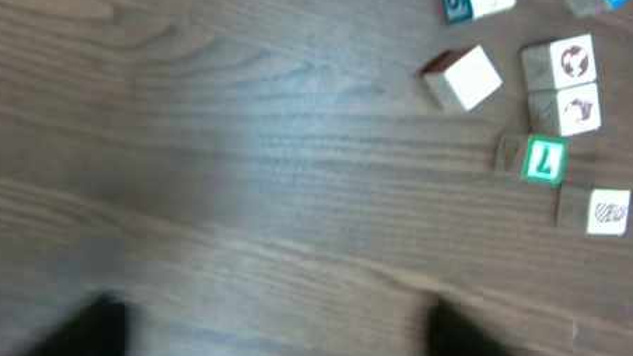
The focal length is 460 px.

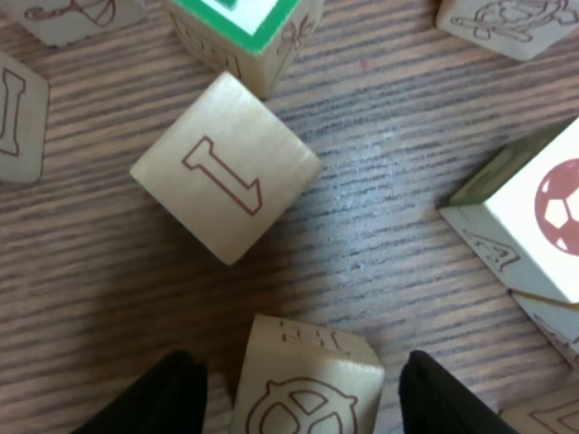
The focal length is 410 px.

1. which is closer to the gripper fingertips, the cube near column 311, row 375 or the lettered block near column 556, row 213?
The cube.
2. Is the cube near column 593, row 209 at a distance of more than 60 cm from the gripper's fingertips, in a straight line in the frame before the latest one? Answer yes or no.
No.
